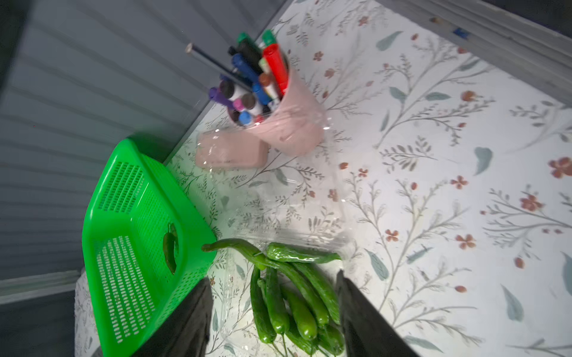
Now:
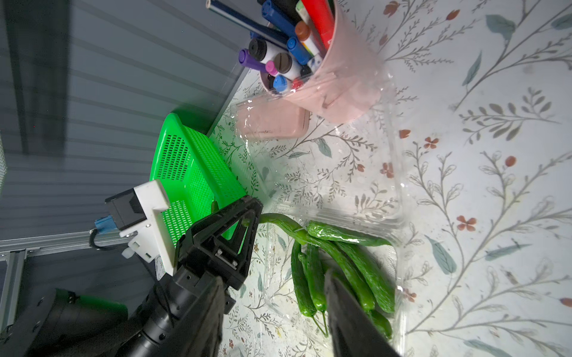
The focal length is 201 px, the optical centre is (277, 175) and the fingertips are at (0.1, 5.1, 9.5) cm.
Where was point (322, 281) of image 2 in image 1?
[282, 303]
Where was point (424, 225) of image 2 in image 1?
[363, 240]
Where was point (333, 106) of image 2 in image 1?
[288, 141]
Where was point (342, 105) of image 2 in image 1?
[295, 140]
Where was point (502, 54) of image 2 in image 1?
[400, 112]
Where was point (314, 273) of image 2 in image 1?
[273, 296]
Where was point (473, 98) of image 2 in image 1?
[387, 141]
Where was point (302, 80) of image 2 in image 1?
[264, 116]
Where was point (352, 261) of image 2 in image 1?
[308, 279]
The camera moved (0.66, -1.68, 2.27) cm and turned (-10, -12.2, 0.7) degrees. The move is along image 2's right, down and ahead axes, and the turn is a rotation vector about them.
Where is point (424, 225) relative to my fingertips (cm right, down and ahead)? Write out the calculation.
Match in image 1: (363, 240)
Lens distortion: small, but non-square pixels can throw off triangulation
Depth ≈ 20.5 cm
Right of the camera ≈ 15.2 cm
Down from the camera ≈ 4.8 cm
Offset = (right, down, depth) - fingertips = (15.2, 4.8, 20.5) - (0.1, 5.1, 9.5) = (15.1, -0.3, 11.0) cm
Would the fingertips close on that exact spot? no
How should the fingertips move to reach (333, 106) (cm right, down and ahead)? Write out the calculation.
Match in image 1: (288, 141)
Lens distortion: small
Corrected for the turn = (288, 141) rotated by (10, 12.2, -0.7) degrees = (333, 101)
Parallax in y = 101 - 106 = -5 px, too small to triangulate
Depth ≈ 21.6 cm
Right of the camera ≈ 6.1 cm
Down from the camera ≈ -6.9 cm
Offset = (right, down, depth) - fingertips = (6.1, -6.9, 21.6) - (0.1, 5.1, 9.5) = (6.0, -12.0, 12.1) cm
Would the fingertips close on that exact spot? no
